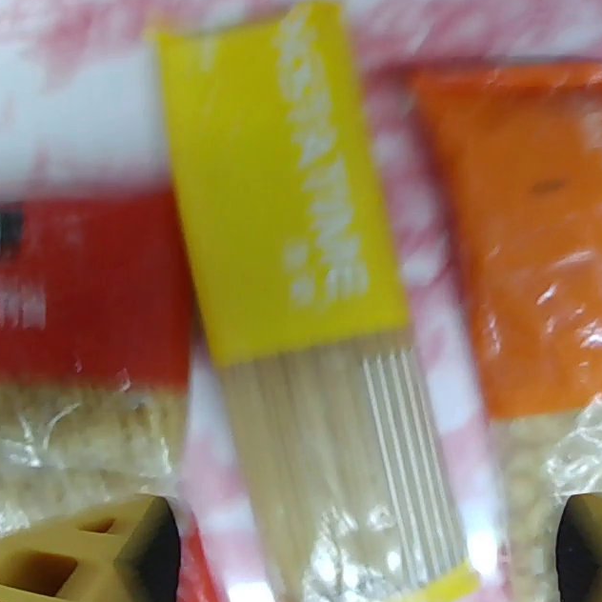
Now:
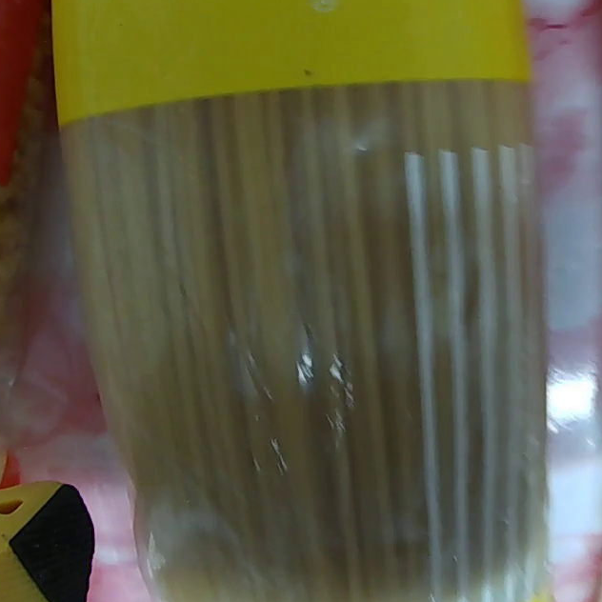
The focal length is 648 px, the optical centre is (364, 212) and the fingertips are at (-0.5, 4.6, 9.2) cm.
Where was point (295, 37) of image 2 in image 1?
[312, 328]
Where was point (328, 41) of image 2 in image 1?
[323, 326]
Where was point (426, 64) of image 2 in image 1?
[362, 330]
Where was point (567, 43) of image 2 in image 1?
[432, 293]
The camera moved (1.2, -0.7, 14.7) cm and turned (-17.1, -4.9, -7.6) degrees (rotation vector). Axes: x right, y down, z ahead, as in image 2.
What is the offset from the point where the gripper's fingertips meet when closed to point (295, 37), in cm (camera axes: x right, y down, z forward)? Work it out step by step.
Same point in image 1: (312, 328)
Lens distortion: too large to triangulate
Depth ≈ 8.2 cm
Right of the camera = (x − centre x) × depth ÷ focal length = (295 − 364) × 8.2 ÷ 648 = -0.9 cm
Down from the camera = (y − centre y) × depth ÷ focal length = (37 − 212) × 8.2 ÷ 648 = -2.2 cm
From the fingertips = (right, down, depth) − fingertips = (-0.9, -2.2, 8.2) − (-0.5, 4.6, 9.2) = (-0.4, -6.8, -1.0) cm
Between the fingers? no
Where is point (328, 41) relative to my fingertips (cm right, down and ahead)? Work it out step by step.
Same point in image 1: (323, 326)
Lens distortion: small
With the camera's turn undone = (323, 326) rotated by (17.1, 4.9, 7.6) degrees = (377, 129)
Shift in y = 129 − 41 = 88 px
Pixels from centre = 129 − 212 = -83 px
Depth = (focal length × move down − pixels from centre × move ahead) ÷ shift = (648 × (-0.7) − (-83) × 14.7) ÷ 88 = (-453.6 − (-1220.1)) ÷ 88 = 766.5 ÷ 88 = 8.7 cm
Right of the camera = (x − centre x) × depth ÷ focal length = (328 − 364) × 8.7 ÷ 648 = -0.5 cm
Down from the camera = (y − centre y) × depth ÷ focal length = (41 − 212) × 8.7 ÷ 648 = -2.3 cm
From the fingertips = (right, down, depth) − fingertips = (-0.5, -2.3, 8.7) − (-0.5, 4.6, 9.2) = (0.0, -6.9, -0.5) cm
Between the fingers? no
